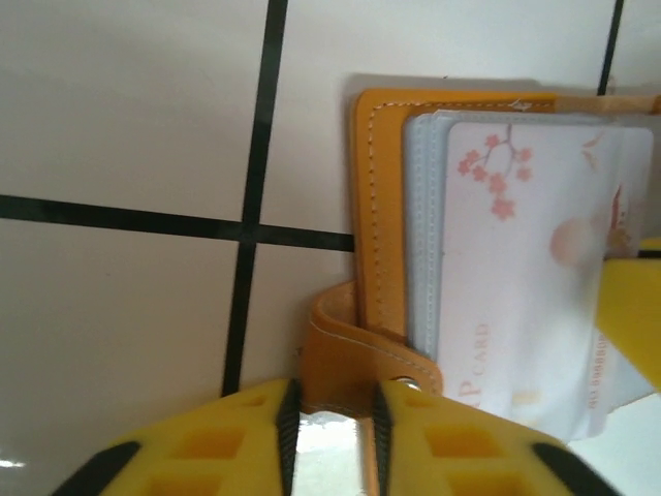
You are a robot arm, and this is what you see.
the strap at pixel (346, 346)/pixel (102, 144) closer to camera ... Pixel (102, 144).
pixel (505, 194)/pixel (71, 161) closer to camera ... Pixel (71, 161).
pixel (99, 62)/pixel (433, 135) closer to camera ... Pixel (99, 62).
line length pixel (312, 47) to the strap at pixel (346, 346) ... 6 cm.
